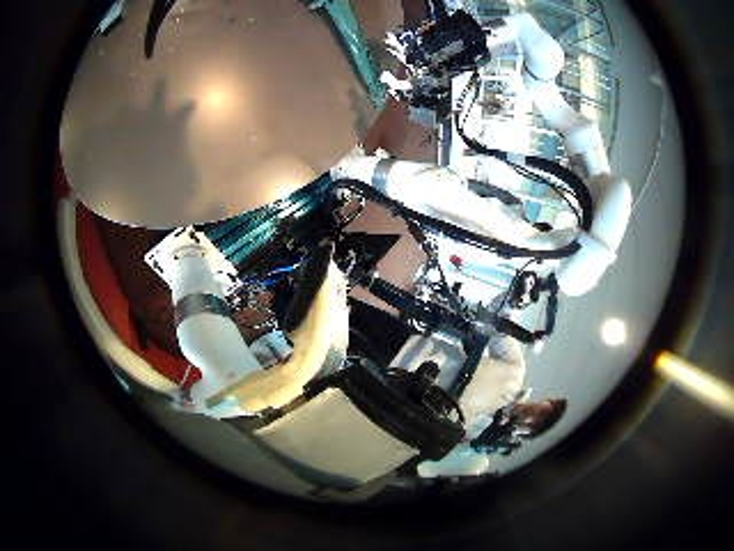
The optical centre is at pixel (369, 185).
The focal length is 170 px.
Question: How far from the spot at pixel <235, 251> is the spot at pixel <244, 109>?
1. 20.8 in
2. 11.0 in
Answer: 2. 11.0 in

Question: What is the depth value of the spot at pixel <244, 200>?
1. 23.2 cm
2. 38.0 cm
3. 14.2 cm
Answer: 1. 23.2 cm

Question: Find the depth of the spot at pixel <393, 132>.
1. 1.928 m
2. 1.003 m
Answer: 1. 1.928 m

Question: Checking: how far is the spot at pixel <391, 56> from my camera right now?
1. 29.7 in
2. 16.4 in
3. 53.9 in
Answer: 2. 16.4 in

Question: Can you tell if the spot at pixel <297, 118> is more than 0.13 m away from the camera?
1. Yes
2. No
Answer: 1. Yes

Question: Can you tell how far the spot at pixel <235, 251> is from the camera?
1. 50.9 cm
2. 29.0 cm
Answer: 2. 29.0 cm

